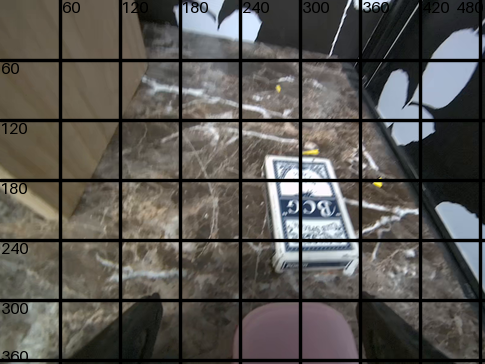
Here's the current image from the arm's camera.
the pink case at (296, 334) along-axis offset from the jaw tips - 11 millimeters
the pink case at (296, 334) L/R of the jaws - Right
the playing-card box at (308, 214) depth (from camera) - 166 millimeters
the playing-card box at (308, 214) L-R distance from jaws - 41 millimeters right
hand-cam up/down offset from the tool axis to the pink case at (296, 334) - 43 millimeters down
